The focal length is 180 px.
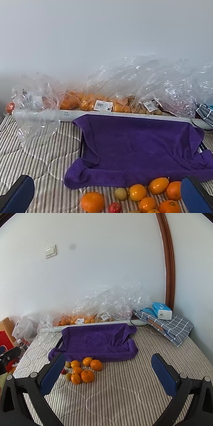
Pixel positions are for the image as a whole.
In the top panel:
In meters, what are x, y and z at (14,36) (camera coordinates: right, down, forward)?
(-0.320, -0.255, 0.527)

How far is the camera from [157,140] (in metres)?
0.465

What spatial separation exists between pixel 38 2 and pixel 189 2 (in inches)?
21.37

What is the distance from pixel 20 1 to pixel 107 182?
615 millimetres

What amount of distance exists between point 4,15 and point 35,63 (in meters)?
0.225

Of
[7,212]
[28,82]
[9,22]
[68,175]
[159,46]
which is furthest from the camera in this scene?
[159,46]

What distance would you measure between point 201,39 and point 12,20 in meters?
0.718

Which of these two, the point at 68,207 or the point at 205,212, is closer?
the point at 205,212

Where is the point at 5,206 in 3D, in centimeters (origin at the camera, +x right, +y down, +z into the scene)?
(-5.2, 4.9, 6.8)

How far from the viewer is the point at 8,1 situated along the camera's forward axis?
462 mm

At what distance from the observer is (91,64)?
61.2 cm

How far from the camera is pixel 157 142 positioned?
0.461 m

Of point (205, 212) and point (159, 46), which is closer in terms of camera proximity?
point (205, 212)

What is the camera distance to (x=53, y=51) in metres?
0.575

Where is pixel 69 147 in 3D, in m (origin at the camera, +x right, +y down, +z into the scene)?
(-0.092, 0.101, 0.423)

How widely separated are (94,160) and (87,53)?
375mm

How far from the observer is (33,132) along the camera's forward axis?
40.8 centimetres

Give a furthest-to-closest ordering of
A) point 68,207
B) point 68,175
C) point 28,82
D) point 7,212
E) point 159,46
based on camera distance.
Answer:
point 159,46
point 28,82
point 68,175
point 68,207
point 7,212

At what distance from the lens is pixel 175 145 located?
1.447ft

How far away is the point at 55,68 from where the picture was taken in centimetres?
60.3

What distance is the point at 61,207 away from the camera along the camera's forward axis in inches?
10.77

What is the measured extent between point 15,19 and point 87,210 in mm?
611

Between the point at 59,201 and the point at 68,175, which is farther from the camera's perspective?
the point at 68,175
